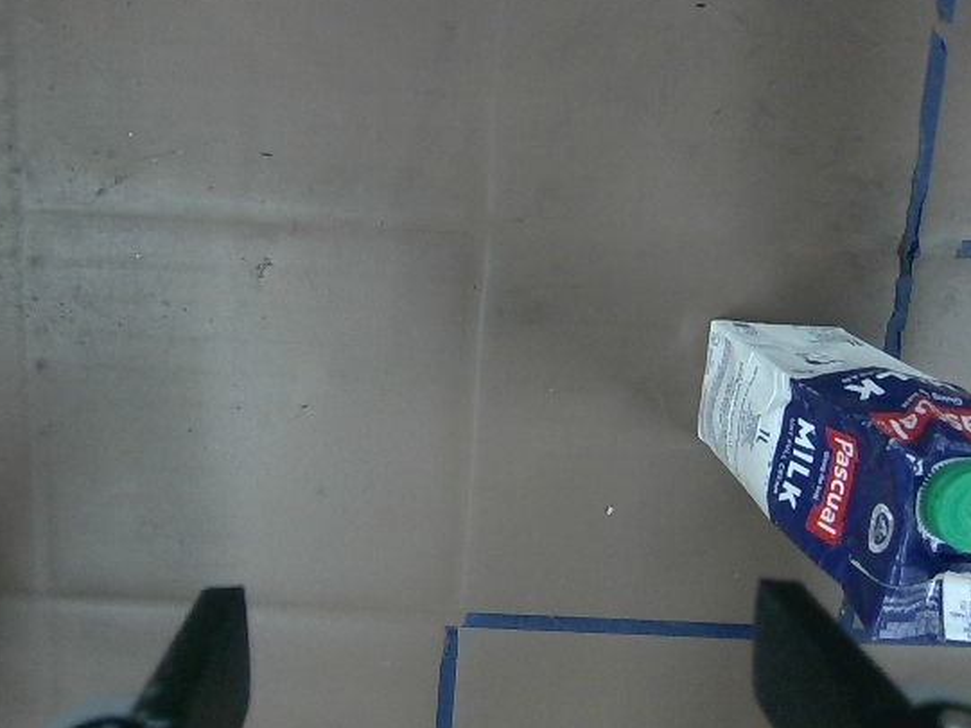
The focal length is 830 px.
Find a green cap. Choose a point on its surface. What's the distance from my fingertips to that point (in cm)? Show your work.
Where the fingertips would meet: pixel (496, 605), depth ≈ 16.0 cm
Green cap: pixel (962, 492), depth ≈ 28.0 cm
Forward = object depth − fingertip depth = 28.0 − 16.0 = 12.0 cm
Right of the fingertips ≈ 16.7 cm
Down from the fingertips ≈ 0.5 cm
Total distance = √(forward² + right² + down²) = √(12.0² + 16.7² + 0.5²) = 20.6 cm
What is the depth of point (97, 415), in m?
0.47
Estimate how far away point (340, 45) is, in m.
0.43
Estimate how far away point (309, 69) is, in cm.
43.4
